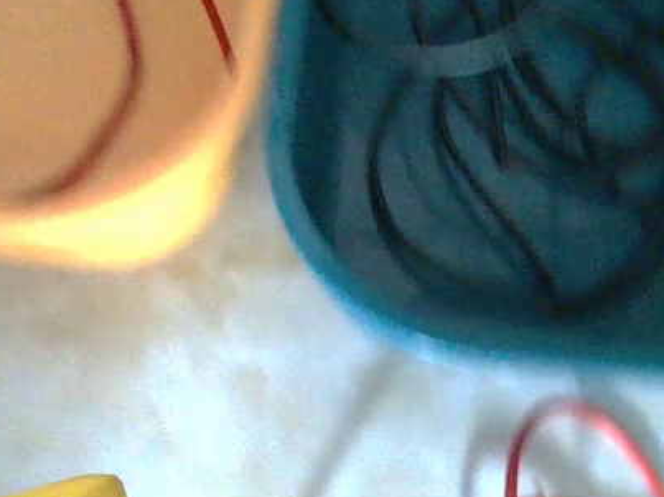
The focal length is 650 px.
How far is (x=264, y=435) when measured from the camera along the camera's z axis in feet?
0.597

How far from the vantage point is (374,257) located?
0.642ft

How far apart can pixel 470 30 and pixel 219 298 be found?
12.6 cm

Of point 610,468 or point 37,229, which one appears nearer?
point 37,229

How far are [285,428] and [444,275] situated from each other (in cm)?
6.5

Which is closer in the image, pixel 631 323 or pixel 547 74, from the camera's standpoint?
pixel 631 323

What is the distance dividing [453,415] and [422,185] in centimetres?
7.2

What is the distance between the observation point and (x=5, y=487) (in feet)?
0.573

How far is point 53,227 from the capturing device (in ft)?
0.429

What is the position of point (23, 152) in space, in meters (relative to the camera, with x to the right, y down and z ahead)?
(-0.091, -0.028, 0.202)

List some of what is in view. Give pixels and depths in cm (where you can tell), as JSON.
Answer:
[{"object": "red strand", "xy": [132, 45]}, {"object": "teal bin", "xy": [569, 329]}, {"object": "orange bin", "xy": [93, 229], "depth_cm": 13.4}]

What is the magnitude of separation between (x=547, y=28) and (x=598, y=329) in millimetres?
110

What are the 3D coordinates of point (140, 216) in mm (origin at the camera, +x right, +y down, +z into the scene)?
(-39, -6, 138)

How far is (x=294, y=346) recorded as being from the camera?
7.51 inches

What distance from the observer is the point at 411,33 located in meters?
0.223

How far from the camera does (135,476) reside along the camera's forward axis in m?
0.177

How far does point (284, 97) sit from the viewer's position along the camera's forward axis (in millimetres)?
141

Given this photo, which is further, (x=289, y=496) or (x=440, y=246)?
(x=440, y=246)
